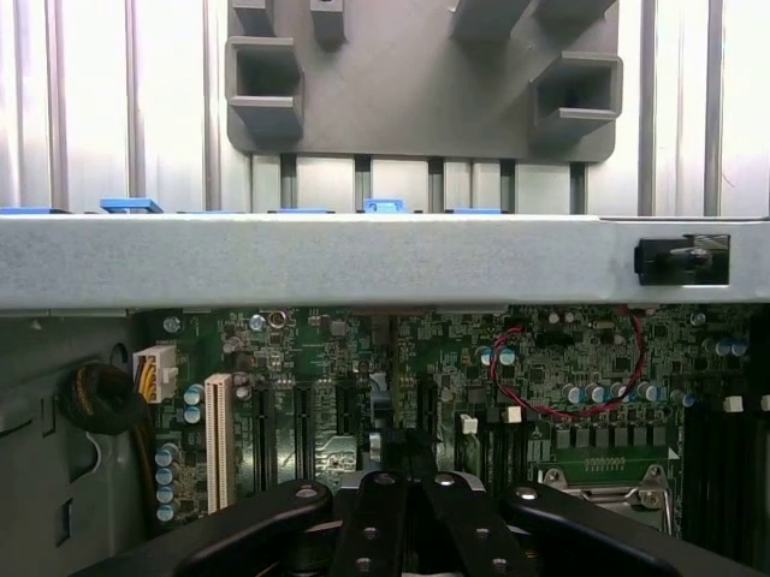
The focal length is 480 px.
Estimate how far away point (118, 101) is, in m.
0.24
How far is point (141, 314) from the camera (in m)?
0.23
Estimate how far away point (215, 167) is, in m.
0.25
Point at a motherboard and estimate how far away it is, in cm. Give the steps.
Pixel: (286, 393)
Opposite edges: (154, 419), (686, 419)
Size in pixels = 686 − 154 = 532 px
True size ≈ 27.5 cm
Depth = focal length × true size ÷ size in pixels = 480 × 27.5 ÷ 532 = 24.8 cm
